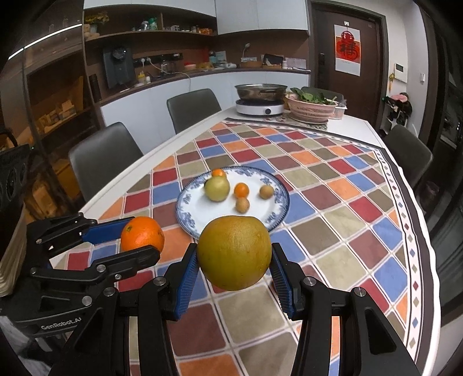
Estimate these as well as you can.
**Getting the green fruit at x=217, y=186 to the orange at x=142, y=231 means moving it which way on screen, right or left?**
left

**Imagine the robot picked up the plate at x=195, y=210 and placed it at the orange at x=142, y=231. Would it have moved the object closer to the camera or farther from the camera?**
closer

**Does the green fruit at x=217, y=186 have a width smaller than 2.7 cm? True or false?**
false

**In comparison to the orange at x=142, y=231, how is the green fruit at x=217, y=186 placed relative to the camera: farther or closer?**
farther

